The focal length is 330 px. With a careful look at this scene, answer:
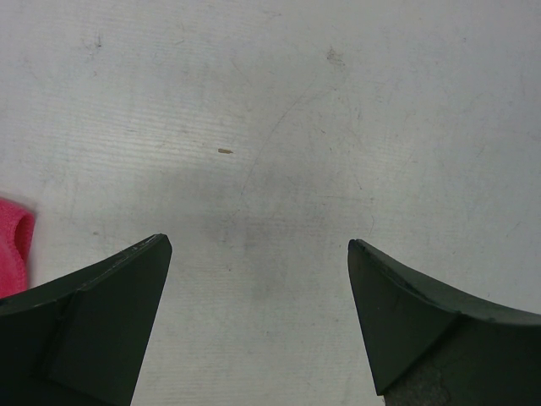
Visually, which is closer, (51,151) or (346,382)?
(51,151)

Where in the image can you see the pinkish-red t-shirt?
(13, 245)

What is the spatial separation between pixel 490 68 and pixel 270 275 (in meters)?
0.305

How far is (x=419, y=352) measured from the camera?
0.256ft

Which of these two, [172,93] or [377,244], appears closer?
[172,93]

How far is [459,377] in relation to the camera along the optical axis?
6.3 cm

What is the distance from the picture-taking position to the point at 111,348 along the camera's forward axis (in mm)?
98

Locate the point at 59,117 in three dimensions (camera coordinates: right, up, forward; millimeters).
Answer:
(-159, 68, 249)

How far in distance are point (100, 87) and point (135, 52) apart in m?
0.038

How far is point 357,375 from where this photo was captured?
339 mm

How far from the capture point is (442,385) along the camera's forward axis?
6.9 centimetres

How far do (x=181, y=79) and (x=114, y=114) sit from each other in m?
0.059

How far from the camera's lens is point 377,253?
0.396ft

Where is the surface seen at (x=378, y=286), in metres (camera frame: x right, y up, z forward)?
(0.036, -0.026, 0.108)

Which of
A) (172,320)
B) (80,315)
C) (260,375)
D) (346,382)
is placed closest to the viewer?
(80,315)

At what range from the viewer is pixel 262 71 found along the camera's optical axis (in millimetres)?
282

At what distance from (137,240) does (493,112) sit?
1.216ft

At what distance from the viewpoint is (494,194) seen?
0.354 metres
